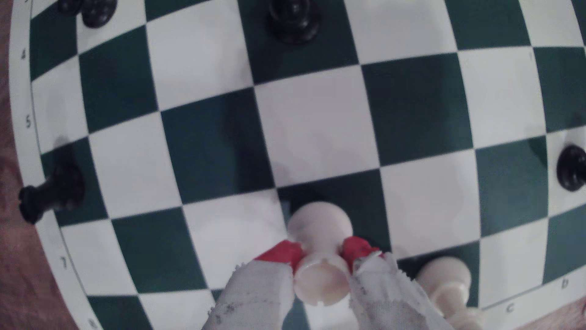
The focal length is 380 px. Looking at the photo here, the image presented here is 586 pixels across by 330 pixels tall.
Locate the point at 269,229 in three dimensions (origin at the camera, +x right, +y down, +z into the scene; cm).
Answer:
(-1.4, 2.0, 13.2)

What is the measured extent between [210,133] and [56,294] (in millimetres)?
131

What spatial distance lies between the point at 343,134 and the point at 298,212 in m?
0.03

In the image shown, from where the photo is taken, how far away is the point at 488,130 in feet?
0.40

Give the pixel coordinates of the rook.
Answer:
(320, 251)

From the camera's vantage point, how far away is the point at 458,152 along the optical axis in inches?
4.86

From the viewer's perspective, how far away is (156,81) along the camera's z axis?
12.2 cm

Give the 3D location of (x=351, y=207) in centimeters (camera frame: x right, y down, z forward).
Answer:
(1.5, 1.2, 12.9)

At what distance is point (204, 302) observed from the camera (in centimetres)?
14.0

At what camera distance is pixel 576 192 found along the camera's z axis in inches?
4.90

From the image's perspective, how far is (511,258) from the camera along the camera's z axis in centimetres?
13.2

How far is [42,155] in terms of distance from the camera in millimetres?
129

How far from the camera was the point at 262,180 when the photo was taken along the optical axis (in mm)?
128

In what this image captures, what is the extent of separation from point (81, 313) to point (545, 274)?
22.9 cm

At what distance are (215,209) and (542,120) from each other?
130 mm
